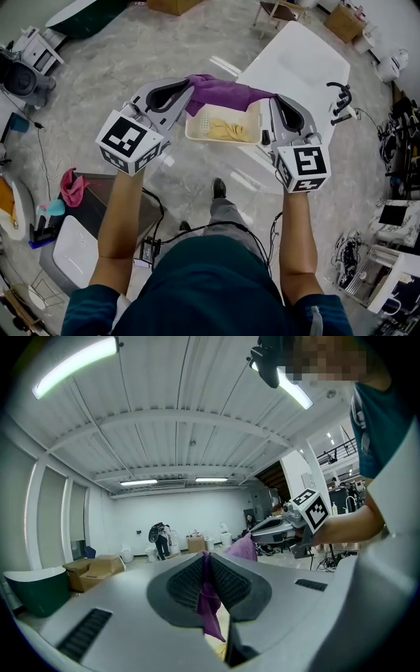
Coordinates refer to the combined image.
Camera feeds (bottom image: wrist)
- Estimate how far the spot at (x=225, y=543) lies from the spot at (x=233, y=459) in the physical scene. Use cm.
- About 344.8 centimeters apart.
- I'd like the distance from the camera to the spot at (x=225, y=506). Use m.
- 5.009 meters from the camera.
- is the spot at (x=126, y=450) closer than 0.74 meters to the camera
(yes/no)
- No.
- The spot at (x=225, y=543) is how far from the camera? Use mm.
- The spot at (x=225, y=543) sits about 4265 millimeters away.
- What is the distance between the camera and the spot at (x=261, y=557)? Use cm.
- Approximately 232.4 centimeters.
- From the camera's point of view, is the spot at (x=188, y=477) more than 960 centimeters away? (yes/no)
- No.
